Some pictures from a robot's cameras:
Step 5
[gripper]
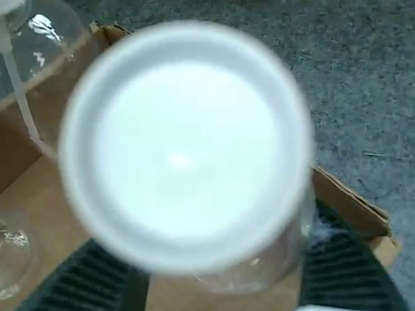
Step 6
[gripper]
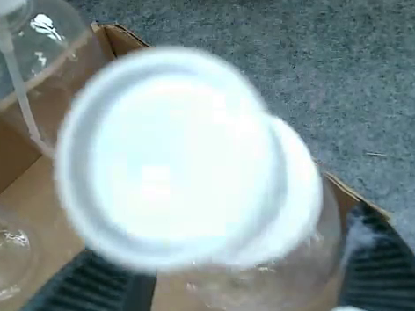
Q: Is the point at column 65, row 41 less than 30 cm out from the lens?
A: Yes
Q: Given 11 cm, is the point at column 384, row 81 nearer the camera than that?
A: No
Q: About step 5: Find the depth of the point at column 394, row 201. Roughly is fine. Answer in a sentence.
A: It's about 18 cm away.
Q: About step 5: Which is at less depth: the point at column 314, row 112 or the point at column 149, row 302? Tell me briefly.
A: The point at column 149, row 302.
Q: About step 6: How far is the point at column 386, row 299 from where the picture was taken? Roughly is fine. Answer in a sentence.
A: The point at column 386, row 299 sits about 8 cm away.
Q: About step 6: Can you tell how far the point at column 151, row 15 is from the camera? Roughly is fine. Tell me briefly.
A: Depth: 23 cm.
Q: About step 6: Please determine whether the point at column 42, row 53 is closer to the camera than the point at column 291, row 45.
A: Yes
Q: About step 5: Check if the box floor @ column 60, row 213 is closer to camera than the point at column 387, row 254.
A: No
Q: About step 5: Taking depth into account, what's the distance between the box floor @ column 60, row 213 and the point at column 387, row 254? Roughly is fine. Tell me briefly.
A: Close to 14 cm.
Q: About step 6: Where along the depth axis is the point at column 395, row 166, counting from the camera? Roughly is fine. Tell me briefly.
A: Depth: 18 cm.
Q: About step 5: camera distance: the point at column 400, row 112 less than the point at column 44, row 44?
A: No
